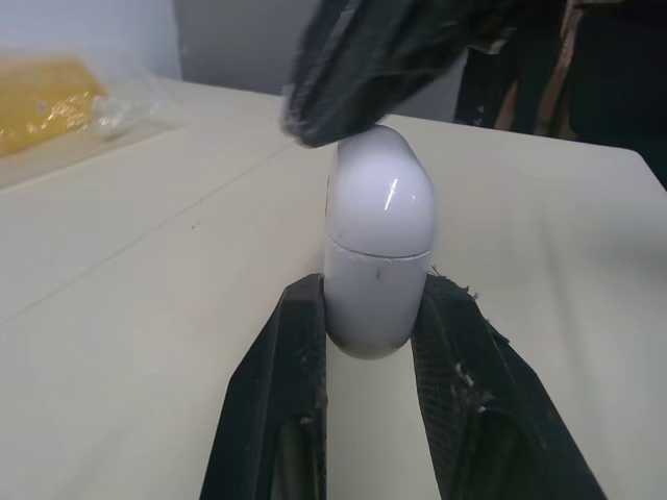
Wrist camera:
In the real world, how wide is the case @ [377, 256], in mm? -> roughly 20 mm
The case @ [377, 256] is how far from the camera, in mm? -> roughly 70 mm
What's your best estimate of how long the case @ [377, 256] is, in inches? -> roughly 1.9 in
